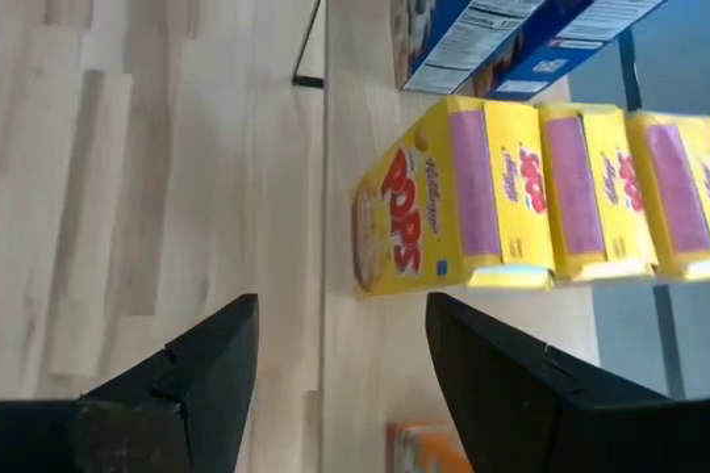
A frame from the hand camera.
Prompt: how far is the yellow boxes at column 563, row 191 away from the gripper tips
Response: 106 millimetres

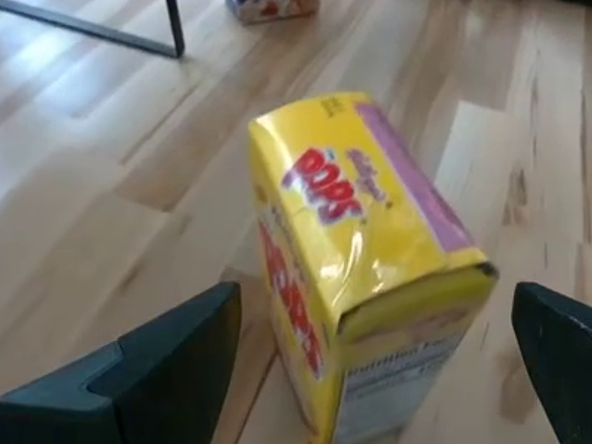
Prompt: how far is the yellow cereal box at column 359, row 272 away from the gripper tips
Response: 11 millimetres

